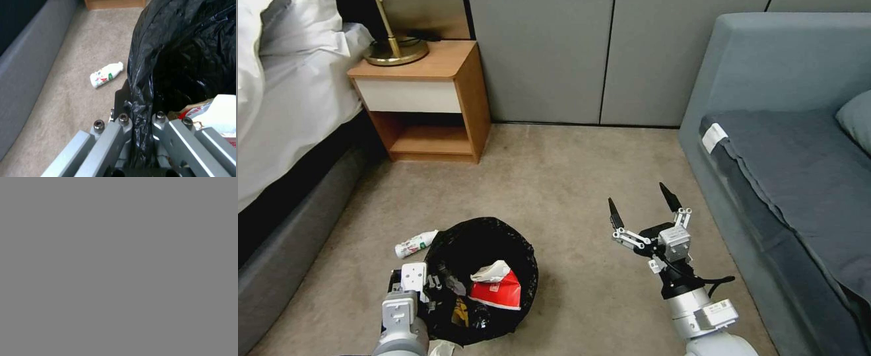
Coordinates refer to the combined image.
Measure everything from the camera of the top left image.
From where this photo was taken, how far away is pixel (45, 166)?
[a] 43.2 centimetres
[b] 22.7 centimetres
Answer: [a] 43.2 centimetres
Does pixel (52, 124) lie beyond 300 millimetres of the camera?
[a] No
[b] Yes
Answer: [b] Yes
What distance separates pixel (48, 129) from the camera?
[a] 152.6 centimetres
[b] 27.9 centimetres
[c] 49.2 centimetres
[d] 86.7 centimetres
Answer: [c] 49.2 centimetres
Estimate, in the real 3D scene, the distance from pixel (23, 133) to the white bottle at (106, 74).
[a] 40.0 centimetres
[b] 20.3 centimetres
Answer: [a] 40.0 centimetres
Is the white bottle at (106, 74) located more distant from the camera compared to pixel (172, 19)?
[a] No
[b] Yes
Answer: [b] Yes
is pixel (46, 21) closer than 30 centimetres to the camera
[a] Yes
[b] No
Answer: [b] No
